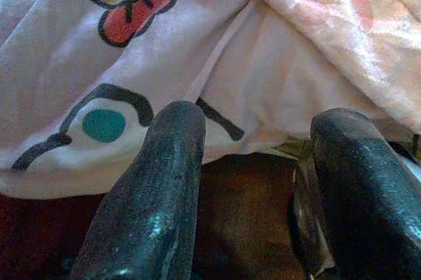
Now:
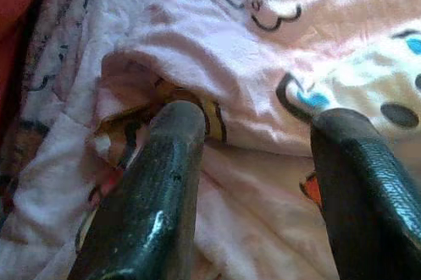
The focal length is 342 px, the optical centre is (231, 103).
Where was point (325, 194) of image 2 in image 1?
on the gripper
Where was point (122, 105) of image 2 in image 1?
out of view
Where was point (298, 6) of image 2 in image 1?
out of view
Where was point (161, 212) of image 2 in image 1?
on the gripper
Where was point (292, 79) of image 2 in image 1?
out of view
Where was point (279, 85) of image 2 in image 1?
out of view
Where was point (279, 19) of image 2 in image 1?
out of view
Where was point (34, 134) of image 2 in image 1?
out of view
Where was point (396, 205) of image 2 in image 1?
on the gripper
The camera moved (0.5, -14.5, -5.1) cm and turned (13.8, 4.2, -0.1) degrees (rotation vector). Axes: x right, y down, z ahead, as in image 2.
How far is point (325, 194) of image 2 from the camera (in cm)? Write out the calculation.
In image 1: it moves with the camera, so can't triangulate
Estimated depth ≈ 9.4 cm
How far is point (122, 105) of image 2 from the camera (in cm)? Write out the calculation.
In image 1: out of view, so can't triangulate
Estimated depth ≈ 30.1 cm
